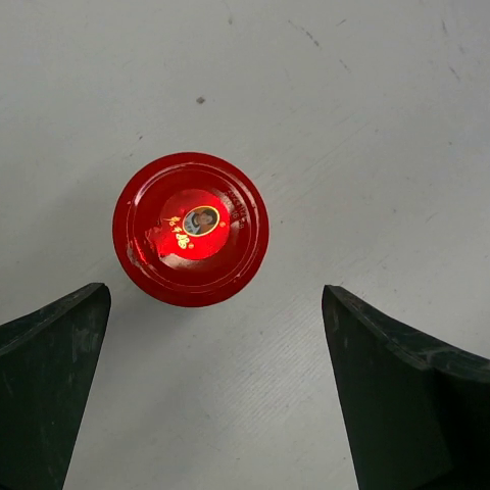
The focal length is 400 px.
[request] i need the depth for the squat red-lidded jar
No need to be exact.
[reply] Depth: 7 in.
